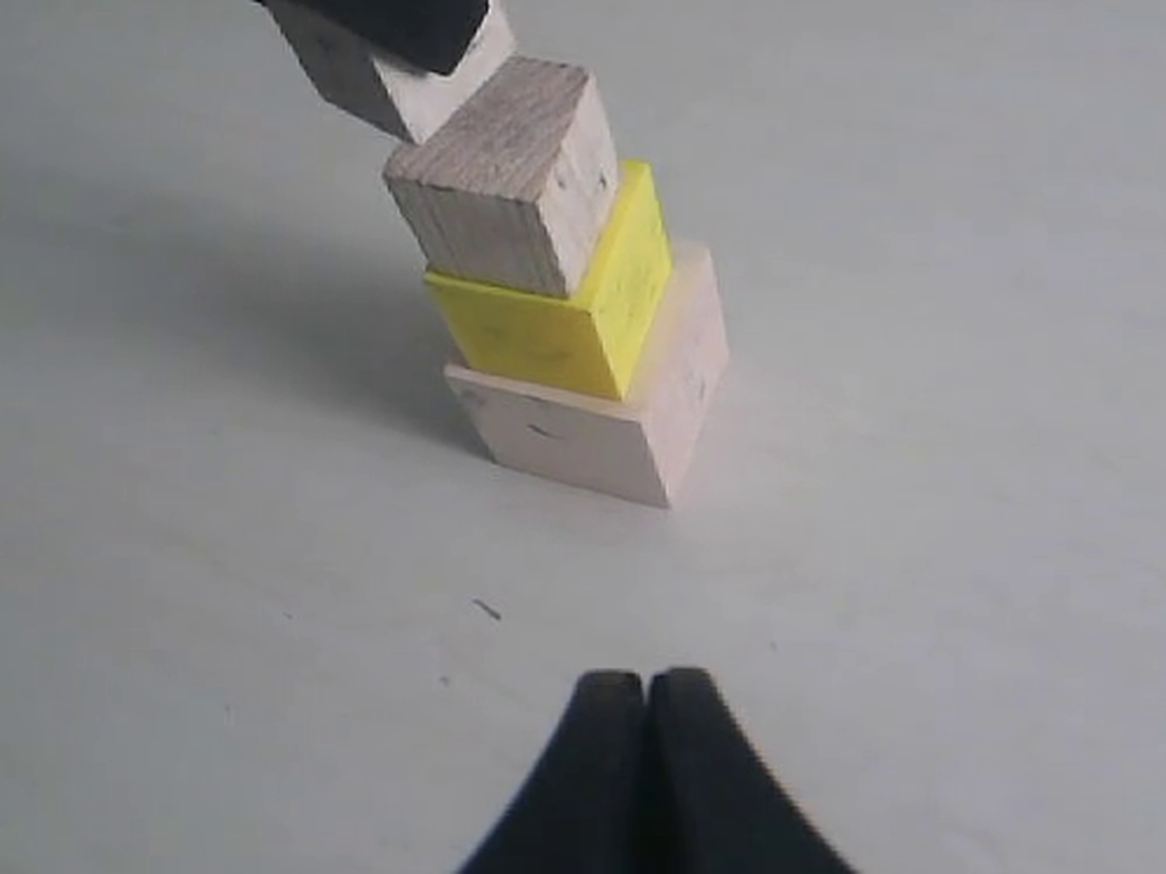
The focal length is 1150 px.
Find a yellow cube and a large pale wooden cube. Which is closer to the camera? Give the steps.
Yellow cube: pixel (575, 342), depth ≈ 37.7 cm
Large pale wooden cube: pixel (627, 447), depth ≈ 42.9 cm
Depths: 37.7 < 42.9
Answer: yellow cube
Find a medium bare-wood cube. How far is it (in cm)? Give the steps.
Position in the image: (508, 190)
Endpoints: (479, 282), (528, 58)
Size in pixels = √((528 − 479)² + (282 − 58)²) = 229 px
Actual size ≈ 6.8 cm
Distance from the camera = focal length × actual size ÷ size in pixels = 1150 × 6.8 ÷ 229 = 34.1 cm
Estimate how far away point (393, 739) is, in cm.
45.1
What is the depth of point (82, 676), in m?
0.489
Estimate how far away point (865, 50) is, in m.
0.567
